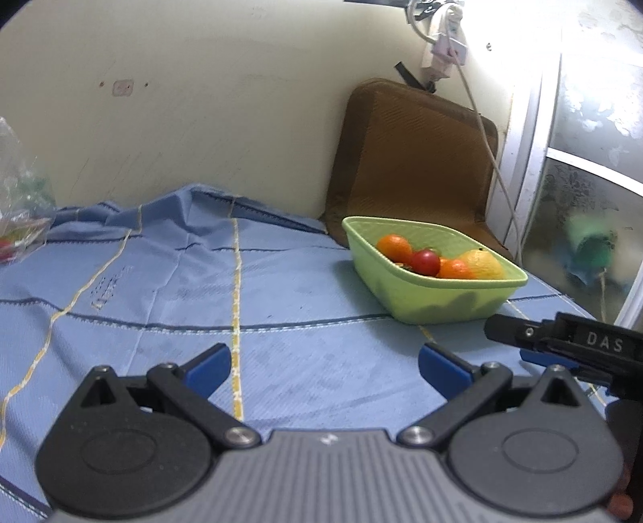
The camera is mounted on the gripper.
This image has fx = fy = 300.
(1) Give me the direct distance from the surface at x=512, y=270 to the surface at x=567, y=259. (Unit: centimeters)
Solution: 36.5 cm
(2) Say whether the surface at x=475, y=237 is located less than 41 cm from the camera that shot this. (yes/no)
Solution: No
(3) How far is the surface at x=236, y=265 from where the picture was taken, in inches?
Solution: 12.0 in
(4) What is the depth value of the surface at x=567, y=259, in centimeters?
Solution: 48.8 cm
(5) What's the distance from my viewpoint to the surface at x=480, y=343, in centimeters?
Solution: 24.0 cm
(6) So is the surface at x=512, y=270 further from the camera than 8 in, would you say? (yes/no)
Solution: Yes
